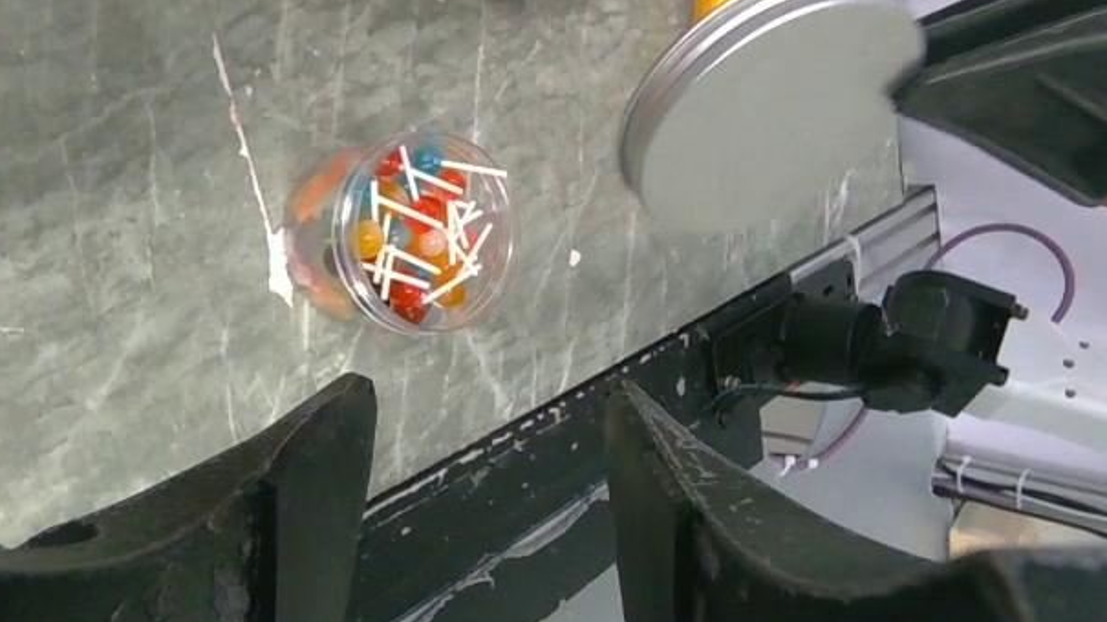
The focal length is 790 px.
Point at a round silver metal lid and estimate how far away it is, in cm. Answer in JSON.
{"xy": [762, 105], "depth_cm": 19.8}
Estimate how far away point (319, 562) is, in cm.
10.6
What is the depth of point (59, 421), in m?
0.289
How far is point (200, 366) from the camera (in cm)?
32.2
